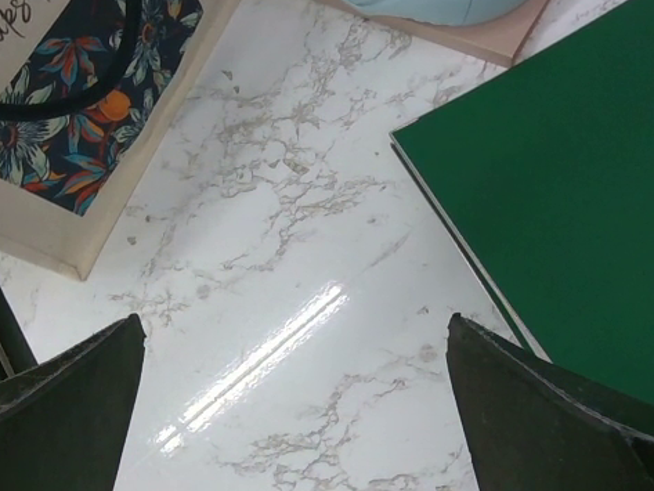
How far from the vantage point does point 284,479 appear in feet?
1.312

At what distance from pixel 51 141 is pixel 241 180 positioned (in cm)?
15.9

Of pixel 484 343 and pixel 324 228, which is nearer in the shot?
pixel 484 343

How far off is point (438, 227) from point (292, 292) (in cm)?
12.8

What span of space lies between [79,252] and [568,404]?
48.8 centimetres

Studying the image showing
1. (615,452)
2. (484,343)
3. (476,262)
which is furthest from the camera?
(476,262)

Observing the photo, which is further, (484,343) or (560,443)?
(484,343)

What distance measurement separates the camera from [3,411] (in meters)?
0.081

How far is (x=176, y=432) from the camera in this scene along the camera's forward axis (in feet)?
1.413

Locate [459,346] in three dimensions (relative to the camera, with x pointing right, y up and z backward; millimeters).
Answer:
(34, -26, -140)

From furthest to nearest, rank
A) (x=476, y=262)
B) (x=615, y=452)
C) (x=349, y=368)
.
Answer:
(x=349, y=368)
(x=476, y=262)
(x=615, y=452)

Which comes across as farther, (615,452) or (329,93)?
(329,93)

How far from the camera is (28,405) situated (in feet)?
0.280

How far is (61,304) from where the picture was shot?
19.41 inches

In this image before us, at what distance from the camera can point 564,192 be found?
0.374 m

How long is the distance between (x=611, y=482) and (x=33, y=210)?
1.543ft

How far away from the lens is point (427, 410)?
391 millimetres

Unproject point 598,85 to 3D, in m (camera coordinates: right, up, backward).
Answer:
(0.199, 0.118, -0.407)

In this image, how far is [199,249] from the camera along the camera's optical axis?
474mm

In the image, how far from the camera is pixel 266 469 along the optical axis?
405 mm

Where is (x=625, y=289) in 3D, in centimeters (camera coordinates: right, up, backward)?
(17.8, -2.7, -32.9)

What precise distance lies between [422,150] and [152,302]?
0.865 feet

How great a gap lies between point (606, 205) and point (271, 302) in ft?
0.829
